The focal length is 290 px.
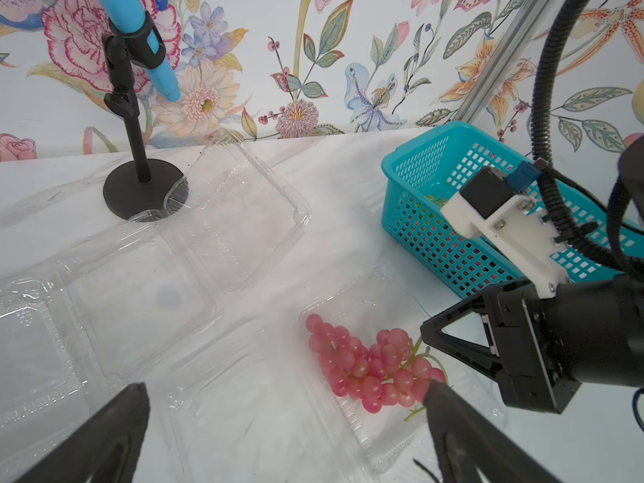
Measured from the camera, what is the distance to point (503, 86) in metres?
0.71

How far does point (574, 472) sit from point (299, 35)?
61.3 cm

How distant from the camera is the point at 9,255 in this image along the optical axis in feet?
0.93

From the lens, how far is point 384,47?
1.762 ft

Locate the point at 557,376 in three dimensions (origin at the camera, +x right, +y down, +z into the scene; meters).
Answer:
(0.134, 0.073, 0.184)

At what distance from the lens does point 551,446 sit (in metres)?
0.34

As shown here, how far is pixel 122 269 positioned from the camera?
0.31 metres

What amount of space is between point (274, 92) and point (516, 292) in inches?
17.79

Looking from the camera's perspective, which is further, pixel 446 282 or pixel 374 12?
pixel 374 12

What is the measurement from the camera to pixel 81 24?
0.31 metres

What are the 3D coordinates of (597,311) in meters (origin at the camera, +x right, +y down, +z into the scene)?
(0.148, 0.036, 0.176)

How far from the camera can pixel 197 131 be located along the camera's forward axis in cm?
47.2

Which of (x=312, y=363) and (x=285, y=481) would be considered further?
(x=312, y=363)

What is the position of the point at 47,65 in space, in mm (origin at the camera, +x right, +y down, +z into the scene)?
(-343, -206, 315)

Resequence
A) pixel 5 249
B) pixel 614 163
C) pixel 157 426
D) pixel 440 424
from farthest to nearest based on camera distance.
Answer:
pixel 614 163, pixel 5 249, pixel 157 426, pixel 440 424

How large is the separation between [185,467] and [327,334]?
0.17m

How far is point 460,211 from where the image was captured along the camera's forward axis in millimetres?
226

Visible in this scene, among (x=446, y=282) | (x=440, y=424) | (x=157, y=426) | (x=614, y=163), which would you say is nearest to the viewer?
(x=440, y=424)

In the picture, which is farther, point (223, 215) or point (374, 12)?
point (374, 12)

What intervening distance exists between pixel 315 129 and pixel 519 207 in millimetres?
452

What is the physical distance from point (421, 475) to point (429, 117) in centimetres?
69.5

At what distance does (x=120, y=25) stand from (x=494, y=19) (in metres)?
0.69

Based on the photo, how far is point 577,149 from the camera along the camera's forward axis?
24.64 inches
